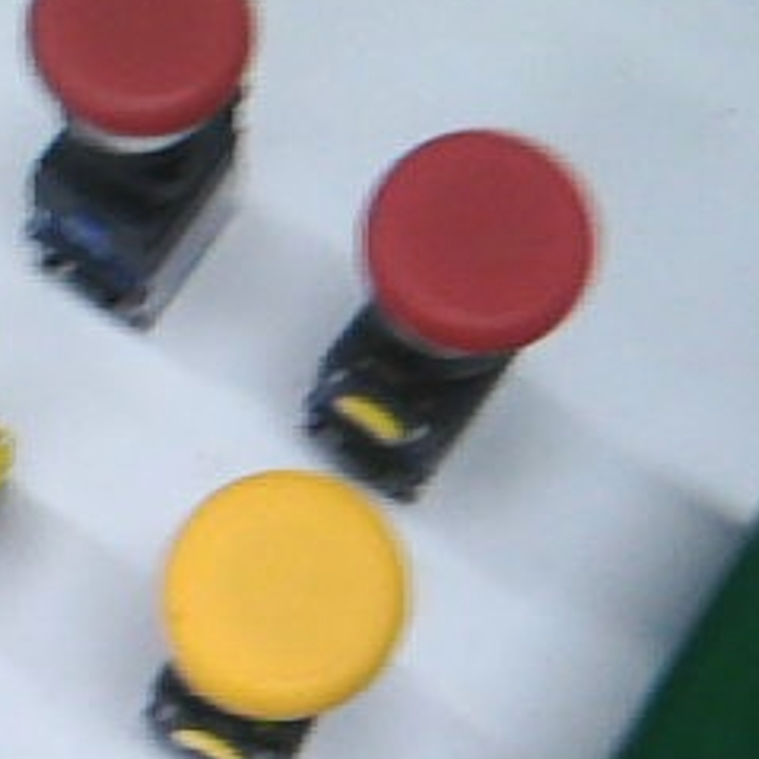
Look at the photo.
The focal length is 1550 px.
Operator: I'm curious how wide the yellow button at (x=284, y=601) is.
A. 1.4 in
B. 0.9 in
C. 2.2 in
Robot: A.
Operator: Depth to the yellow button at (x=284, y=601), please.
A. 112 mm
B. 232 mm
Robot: B.
